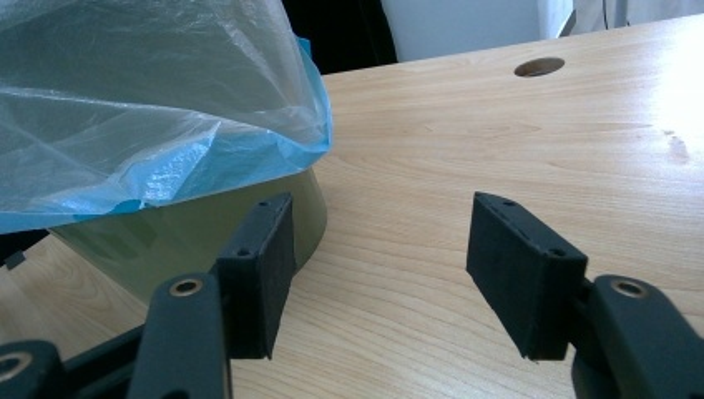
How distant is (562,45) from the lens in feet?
1.357

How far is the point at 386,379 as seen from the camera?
0.581 ft

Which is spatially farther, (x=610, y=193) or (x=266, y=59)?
(x=610, y=193)

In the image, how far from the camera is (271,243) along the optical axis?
8.4 cm

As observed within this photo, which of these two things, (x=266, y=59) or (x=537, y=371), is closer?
(x=537, y=371)

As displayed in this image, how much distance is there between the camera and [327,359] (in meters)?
0.197

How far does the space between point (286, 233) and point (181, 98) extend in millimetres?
100

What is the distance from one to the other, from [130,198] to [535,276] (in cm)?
14.3

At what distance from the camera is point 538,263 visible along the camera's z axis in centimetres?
7.1

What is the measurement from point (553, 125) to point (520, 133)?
0.026m

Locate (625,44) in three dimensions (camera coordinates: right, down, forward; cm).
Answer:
(28.0, -15.8, 36.6)

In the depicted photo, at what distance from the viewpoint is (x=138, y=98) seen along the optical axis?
0.157 metres

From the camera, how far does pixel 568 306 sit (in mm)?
71

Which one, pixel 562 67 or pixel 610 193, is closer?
pixel 610 193

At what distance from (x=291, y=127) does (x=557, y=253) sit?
146 millimetres

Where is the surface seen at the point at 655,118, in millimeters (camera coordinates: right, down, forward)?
(219, -58, 258)

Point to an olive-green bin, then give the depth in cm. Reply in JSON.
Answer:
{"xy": [191, 228], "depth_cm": 20.0}

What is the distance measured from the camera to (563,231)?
20.9 cm
